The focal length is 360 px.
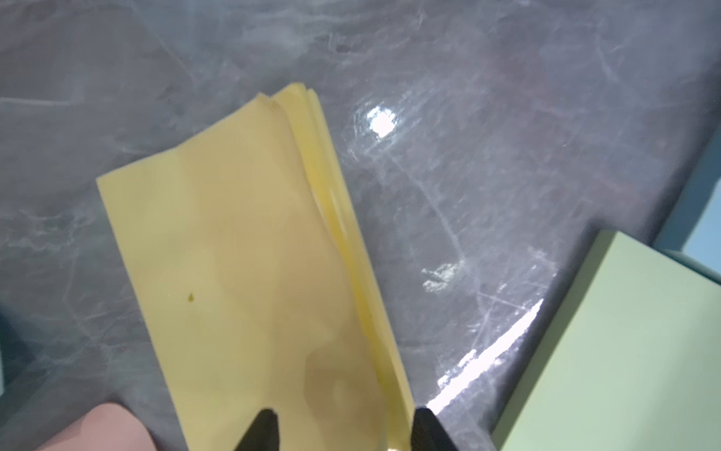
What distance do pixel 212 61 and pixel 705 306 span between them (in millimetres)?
174

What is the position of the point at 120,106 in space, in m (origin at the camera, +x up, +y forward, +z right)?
(0.039, 0.122, -0.083)

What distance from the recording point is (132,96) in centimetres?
12.1

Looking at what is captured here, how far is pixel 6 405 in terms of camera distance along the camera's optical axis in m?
0.129

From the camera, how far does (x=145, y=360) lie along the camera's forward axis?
12.8cm

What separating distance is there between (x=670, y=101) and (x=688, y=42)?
1.8 cm

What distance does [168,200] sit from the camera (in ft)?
0.398

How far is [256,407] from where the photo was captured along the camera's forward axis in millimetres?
124

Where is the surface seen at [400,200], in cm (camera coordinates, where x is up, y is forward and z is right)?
(0.8, 12.4, 1.3)

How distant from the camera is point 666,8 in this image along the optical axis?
0.391 ft

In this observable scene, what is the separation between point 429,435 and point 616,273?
0.078 m

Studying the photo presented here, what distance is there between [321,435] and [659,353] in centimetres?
11.0

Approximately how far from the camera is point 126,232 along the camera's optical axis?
0.407 feet

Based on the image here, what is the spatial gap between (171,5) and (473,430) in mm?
172

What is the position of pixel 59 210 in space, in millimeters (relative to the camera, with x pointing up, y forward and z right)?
(5, 124, -107)

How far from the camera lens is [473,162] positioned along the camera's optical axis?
0.403 ft

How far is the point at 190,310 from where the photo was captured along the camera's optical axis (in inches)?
4.86

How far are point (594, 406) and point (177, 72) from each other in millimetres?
172
